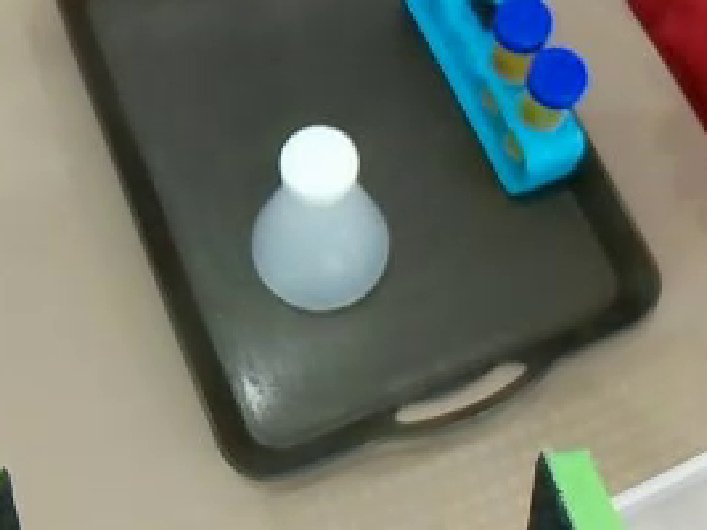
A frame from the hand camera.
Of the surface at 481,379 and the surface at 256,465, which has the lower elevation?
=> Of the surface at 481,379 and the surface at 256,465, the surface at 481,379 is lower.
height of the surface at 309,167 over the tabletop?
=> Measured up from the tabletop, the surface at 309,167 is at 14.6 centimeters.
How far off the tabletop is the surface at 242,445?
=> The surface at 242,445 is 1.5 centimeters above the tabletop.
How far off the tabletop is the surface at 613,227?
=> Relative to the tabletop, the height of the surface at 613,227 is 1.7 centimeters.
